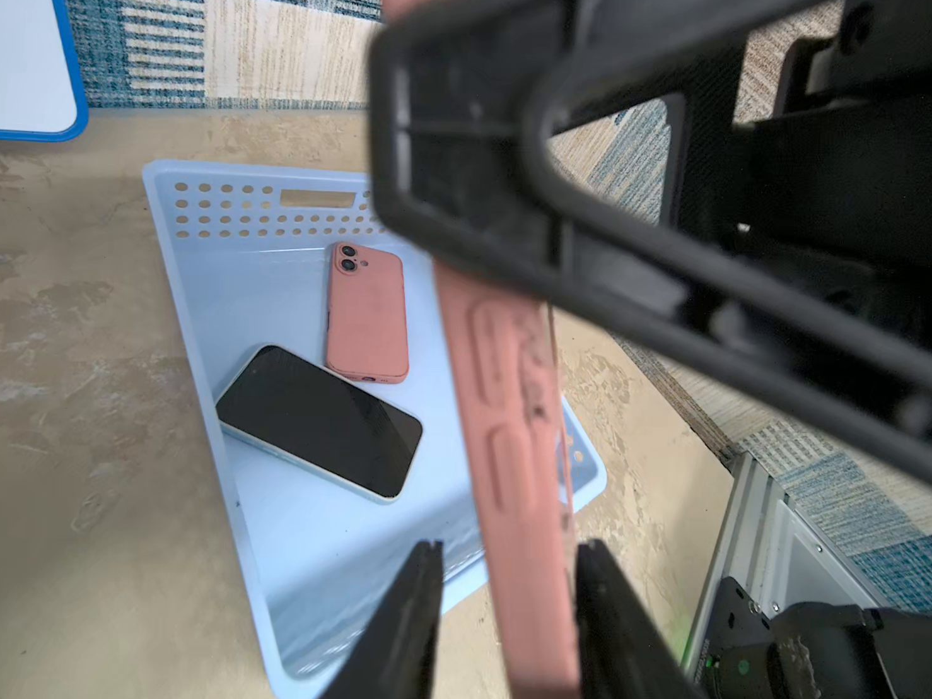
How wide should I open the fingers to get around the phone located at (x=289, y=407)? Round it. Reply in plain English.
Approximately 3 inches.
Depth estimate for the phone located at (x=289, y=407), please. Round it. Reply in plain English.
I'd say 13 inches.
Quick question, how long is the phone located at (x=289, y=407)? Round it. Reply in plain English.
close to 6 inches
